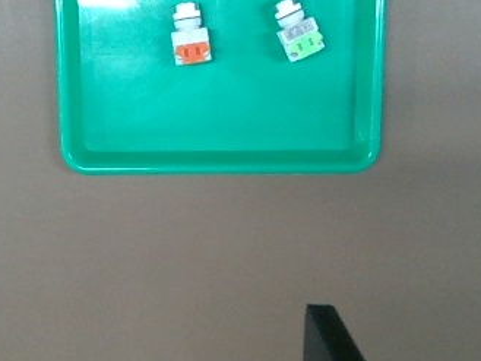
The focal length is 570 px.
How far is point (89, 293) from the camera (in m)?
0.655
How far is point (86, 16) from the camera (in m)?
0.606
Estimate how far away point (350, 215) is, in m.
0.631
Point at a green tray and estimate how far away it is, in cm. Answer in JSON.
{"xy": [249, 110], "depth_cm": 61.6}
